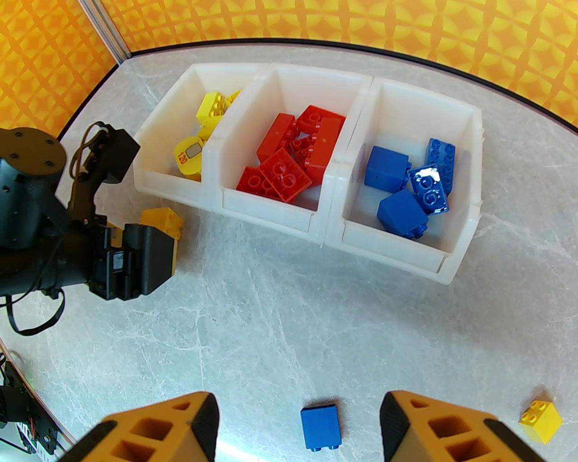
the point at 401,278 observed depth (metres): 0.28
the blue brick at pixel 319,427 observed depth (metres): 0.23
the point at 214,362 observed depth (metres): 0.28
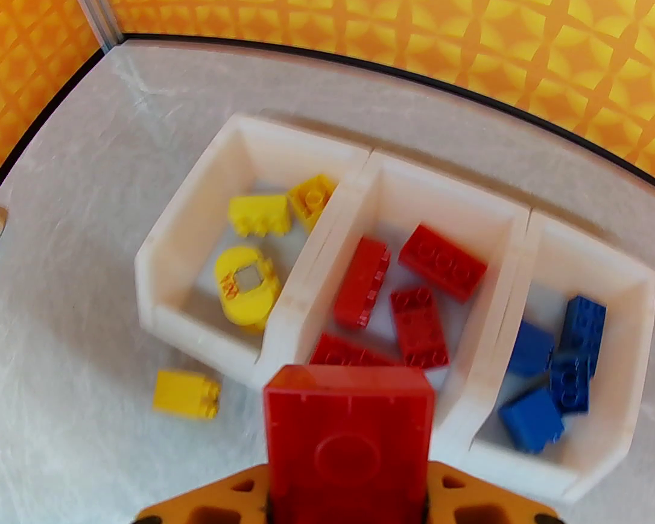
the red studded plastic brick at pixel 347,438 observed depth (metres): 0.07
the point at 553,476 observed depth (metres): 0.21
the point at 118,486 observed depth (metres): 0.27
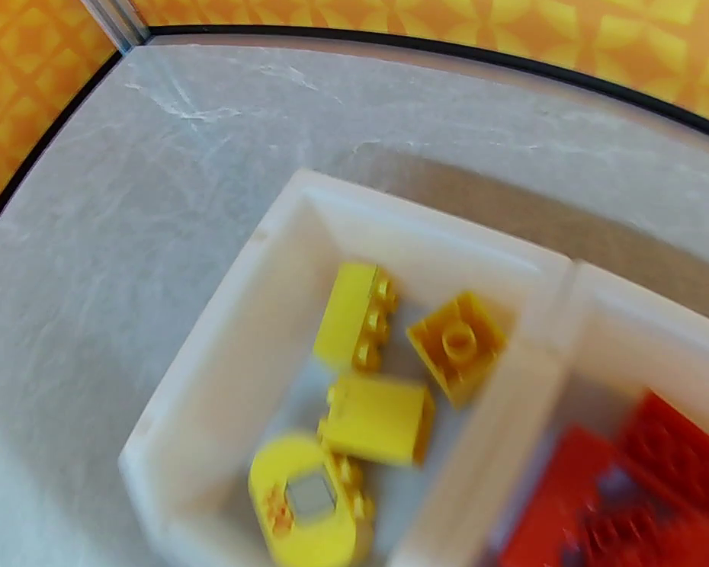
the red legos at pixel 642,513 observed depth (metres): 0.17
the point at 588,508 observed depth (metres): 0.17
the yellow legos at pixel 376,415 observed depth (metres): 0.20
